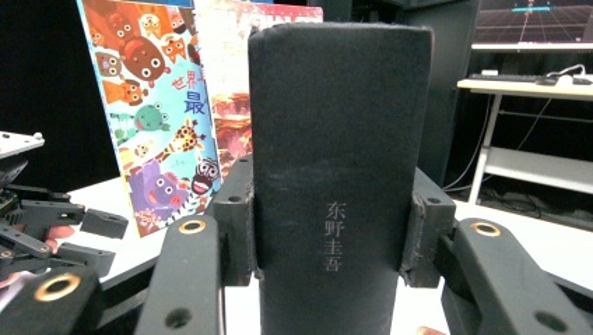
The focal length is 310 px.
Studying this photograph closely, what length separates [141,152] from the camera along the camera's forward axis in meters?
0.345

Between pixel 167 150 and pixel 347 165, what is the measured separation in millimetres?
336

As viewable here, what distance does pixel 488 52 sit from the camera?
5.258 feet

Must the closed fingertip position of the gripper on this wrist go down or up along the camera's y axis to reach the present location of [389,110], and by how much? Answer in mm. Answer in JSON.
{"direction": "up", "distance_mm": 19}

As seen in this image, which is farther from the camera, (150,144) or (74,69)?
(74,69)

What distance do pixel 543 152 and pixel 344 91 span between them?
1997 mm

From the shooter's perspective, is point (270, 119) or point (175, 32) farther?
point (175, 32)

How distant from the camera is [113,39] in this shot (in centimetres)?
30.4

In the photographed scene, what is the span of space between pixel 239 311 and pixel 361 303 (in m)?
0.194

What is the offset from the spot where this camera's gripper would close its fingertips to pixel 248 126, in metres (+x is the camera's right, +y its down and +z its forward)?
(-0.067, -0.057, 0.261)

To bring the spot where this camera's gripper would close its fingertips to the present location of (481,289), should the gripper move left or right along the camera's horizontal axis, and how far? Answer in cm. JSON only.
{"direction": "right", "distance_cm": 2.5}

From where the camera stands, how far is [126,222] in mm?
301

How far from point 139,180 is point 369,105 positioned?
1.123 ft

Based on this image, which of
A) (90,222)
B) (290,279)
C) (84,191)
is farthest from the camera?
(84,191)

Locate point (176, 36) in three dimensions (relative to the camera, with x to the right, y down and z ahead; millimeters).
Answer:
(-137, -151, 350)

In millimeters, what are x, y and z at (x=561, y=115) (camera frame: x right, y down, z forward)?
(1324, -260, 1502)

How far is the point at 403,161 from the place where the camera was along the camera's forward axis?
0.074m

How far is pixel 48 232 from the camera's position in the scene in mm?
281

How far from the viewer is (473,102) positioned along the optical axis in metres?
1.600

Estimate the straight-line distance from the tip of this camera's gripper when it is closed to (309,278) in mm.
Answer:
38

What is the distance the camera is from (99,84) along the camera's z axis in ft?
1.001

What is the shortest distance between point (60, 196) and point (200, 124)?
167 mm

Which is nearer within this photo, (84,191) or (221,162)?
(221,162)

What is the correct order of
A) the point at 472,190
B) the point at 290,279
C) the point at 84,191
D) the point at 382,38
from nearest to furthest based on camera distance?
the point at 382,38 < the point at 290,279 < the point at 84,191 < the point at 472,190

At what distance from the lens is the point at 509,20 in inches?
57.48

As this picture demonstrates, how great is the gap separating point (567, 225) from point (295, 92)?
2170 millimetres

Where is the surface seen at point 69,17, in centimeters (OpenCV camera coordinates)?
(-75.0, -49.8, 99.9)
